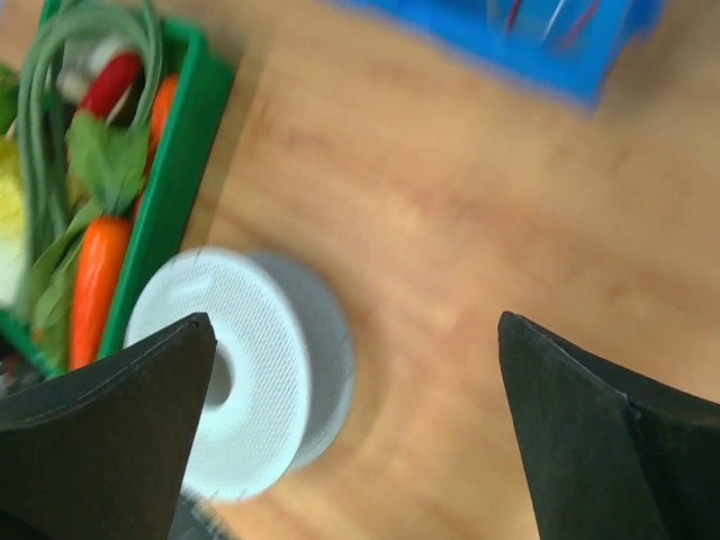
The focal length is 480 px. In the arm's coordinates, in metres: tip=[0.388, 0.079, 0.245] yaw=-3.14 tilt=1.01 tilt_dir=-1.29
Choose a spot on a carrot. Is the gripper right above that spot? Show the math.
Carrot: pixel (106, 239)
Going straight down, the gripper lands at: (472, 313)
Error right in the image ≈ -0.314 m
Error up in the image ≈ 0.066 m
Image right, in the arm's axes = (cos(yaw), sin(yaw)) = (cos(-3.14), sin(-3.14)) = (-1.000, -0.002)
Image up, in the arm's axes = (-sin(yaw), cos(yaw)) = (0.002, -1.000)
Move = error right × image right + error up × image up = -0.314 × (-1.000, -0.002) + 0.066 × (0.002, -1.000) = (0.314, -0.065) m
New position = tip + move = (0.388, 0.079) + (0.314, -0.065) = (0.702, 0.014) m
Distance to move = √(0.314² + (-0.065)²) = 0.321 m
Lined up (within 0.02 m)? 0.321 ≥ 0.02, so no
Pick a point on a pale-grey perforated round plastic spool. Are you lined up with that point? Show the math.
Pale-grey perforated round plastic spool: pixel (281, 376)
Going straight down, the gripper lands at: (472, 313)
Error right in the image ≈ -0.128 m
Error up in the image ≈ -0.046 m
Image right, in the arm's axes = (cos(yaw), sin(yaw)) = (cos(-3.14), sin(-3.14)) = (-1.000, -0.002)
Image up, in the arm's axes = (-sin(yaw), cos(yaw)) = (0.002, -1.000)
Move = error right × image right + error up × image up = -0.128 × (-1.000, -0.002) + (-0.046) × (0.002, -1.000) = (0.128, 0.046) m
New position = tip + move = (0.388, 0.079) + (0.128, 0.046) = (0.516, 0.125) m
Distance to move = √(0.128² + 0.046²) = 0.136 m
Lined up (within 0.02 m)? 0.136 ≥ 0.02, so no
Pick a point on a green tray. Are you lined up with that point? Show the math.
Green tray: pixel (206, 79)
Going straight down, the gripper lands at: (472, 313)
Error right in the image ≈ -0.222 m
Error up in the image ≈ 0.206 m
Image right, in the arm's axes = (cos(yaw), sin(yaw)) = (cos(-3.14), sin(-3.14)) = (-1.000, -0.002)
Image up, in the arm's axes = (-sin(yaw), cos(yaw)) = (0.002, -1.000)
Move = error right × image right + error up × image up = -0.222 × (-1.000, -0.002) + 0.206 × (0.002, -1.000) = (0.222, -0.206) m
New position = tip + move = (0.388, 0.079) + (0.222, -0.206) = (0.610, -0.127) m
Distance to move = √(0.222² + (-0.206)²) = 0.303 m
Lined up (within 0.02 m)? 0.303 ≥ 0.02, so no
